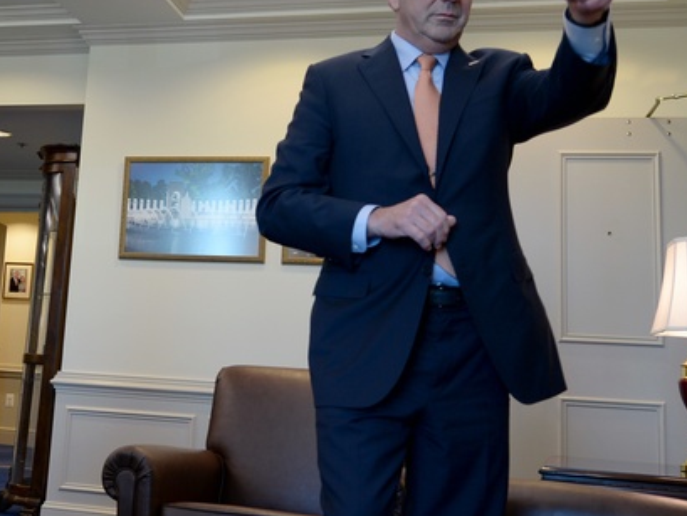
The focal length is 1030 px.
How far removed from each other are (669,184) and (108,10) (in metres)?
3.07

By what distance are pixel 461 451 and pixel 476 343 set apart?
0.19 meters

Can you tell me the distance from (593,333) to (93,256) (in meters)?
2.76

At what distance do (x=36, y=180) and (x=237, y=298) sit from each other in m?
3.83

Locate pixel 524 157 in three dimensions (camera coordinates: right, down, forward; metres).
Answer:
(0.90, -0.51, 5.26)

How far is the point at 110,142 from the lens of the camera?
19.3 ft

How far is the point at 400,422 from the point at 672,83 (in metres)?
4.09

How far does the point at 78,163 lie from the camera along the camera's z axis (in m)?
6.15

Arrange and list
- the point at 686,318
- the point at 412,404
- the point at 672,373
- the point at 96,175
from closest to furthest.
the point at 412,404
the point at 686,318
the point at 672,373
the point at 96,175

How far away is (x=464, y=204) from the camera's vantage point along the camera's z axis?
1912 mm

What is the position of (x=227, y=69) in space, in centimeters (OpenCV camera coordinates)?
(-67, -108, 582)

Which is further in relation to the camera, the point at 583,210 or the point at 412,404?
the point at 583,210

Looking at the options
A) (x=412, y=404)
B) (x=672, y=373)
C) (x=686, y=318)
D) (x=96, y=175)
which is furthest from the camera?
(x=96, y=175)

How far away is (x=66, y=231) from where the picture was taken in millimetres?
6010

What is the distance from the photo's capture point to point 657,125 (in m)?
5.17

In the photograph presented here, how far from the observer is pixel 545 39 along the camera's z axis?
18.3 feet

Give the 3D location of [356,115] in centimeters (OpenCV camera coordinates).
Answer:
(2, -28, 201)

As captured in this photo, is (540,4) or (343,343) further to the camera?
(540,4)

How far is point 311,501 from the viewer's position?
3.71 meters

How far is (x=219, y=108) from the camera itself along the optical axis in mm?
5781

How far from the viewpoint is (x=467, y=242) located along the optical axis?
1869 mm

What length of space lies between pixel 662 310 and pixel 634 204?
1736 mm

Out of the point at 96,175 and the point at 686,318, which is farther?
the point at 96,175
